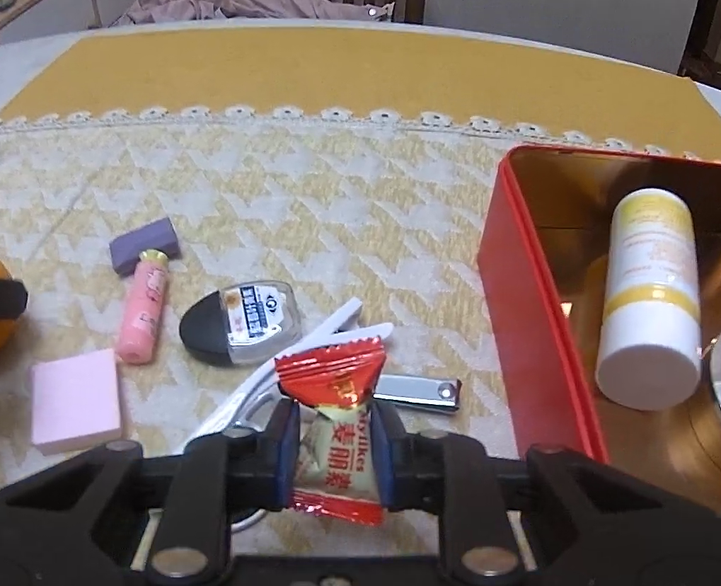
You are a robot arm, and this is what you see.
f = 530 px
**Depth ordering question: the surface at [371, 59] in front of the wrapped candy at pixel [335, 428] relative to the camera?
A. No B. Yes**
A. No

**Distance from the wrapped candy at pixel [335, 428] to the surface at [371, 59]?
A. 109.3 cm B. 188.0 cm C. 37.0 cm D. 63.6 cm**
C. 37.0 cm

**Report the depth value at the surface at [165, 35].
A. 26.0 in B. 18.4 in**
B. 18.4 in

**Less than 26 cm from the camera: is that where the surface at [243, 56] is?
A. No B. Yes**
A. No

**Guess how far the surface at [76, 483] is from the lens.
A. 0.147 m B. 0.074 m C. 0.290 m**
B. 0.074 m

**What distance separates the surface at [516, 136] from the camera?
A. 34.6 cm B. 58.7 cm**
A. 34.6 cm

